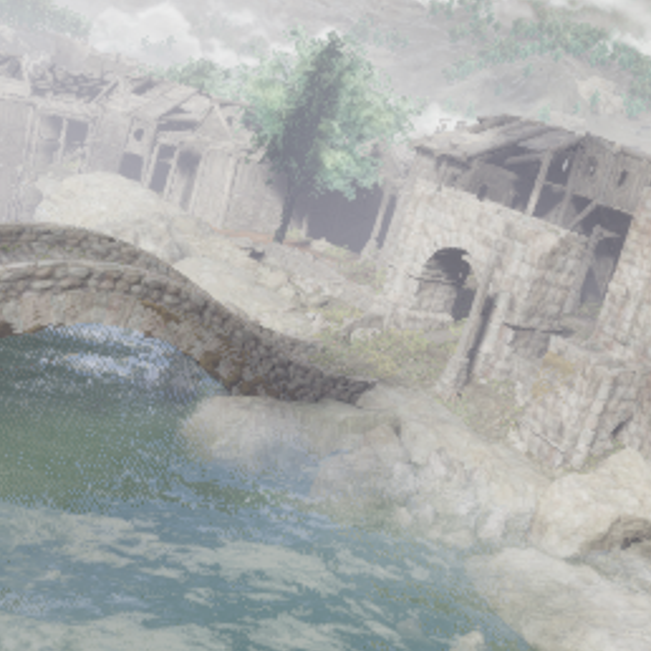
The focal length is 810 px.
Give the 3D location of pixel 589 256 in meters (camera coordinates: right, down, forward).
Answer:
(13.81, -3.62, 40.49)

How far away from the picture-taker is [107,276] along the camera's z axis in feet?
72.1

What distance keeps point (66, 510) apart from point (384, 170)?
49334 millimetres

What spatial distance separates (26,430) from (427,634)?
12.4 m

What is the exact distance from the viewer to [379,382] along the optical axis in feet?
94.1

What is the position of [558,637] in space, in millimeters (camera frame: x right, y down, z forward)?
(5116, 6738, 17018)

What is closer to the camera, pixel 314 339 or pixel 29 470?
pixel 29 470

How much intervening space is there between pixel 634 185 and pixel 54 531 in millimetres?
33469

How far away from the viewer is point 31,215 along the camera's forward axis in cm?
5594

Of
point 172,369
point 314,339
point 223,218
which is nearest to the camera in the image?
point 172,369

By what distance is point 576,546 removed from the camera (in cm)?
2033

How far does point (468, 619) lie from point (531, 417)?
9304 millimetres

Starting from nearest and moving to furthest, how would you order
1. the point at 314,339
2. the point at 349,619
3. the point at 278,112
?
the point at 349,619, the point at 314,339, the point at 278,112

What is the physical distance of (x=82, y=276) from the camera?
71.0 feet

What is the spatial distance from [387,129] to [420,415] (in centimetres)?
2584

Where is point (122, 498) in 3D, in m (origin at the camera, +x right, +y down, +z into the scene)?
(-4.89, 4.28, 20.80)

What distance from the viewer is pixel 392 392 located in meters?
28.0

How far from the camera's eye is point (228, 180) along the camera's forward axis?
181 feet

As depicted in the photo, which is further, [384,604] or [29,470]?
[29,470]

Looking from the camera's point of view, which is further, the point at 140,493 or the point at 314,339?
the point at 314,339

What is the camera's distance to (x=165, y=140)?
6049 centimetres

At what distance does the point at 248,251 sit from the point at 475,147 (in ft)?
43.4

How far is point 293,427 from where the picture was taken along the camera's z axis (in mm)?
25122
